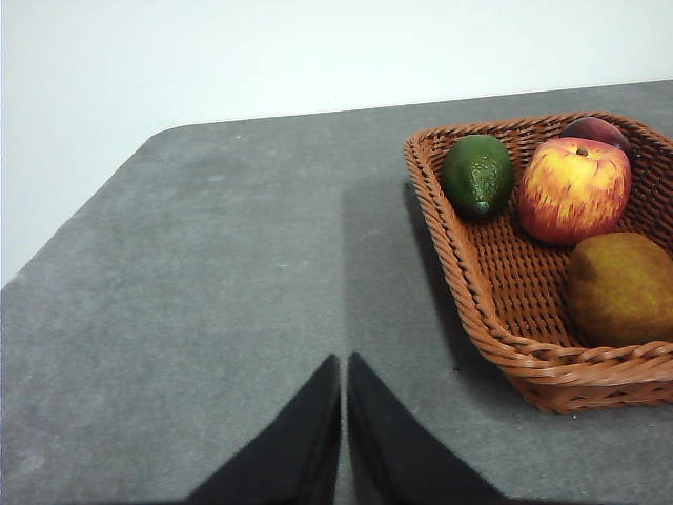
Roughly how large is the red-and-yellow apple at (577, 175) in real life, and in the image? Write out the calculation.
Actual size ≈ 7.5 cm
Opposite edges: (564, 244), (585, 138)
Size in pixels = sqrt((585 - 564)^2 + (244 - 138)^2) = 108 px
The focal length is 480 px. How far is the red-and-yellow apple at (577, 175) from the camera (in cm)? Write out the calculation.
Depth = focal length * actual size / size in pixels = 480 * 7.5 / 108 = 33.3 cm
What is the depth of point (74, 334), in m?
0.33
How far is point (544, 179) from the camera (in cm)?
31.4
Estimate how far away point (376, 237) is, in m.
0.40
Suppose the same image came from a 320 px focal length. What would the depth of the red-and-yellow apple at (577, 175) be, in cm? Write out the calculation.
Depth = focal length * actual size / size in pixels = 320 * 7.5 / 108 = 22.2 cm
